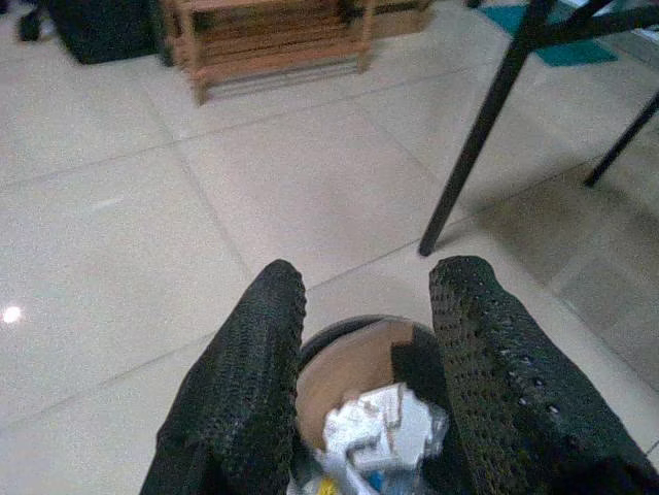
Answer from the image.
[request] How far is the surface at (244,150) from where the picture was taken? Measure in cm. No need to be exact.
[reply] 102 centimetres
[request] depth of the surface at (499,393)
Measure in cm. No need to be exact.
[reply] 6 centimetres
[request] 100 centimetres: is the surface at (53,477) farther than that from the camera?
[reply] nope
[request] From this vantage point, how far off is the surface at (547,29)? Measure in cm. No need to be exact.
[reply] 54 centimetres
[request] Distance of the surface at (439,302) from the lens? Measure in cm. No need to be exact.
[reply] 9 centimetres
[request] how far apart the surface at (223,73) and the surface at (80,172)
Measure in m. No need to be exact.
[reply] 0.43 metres
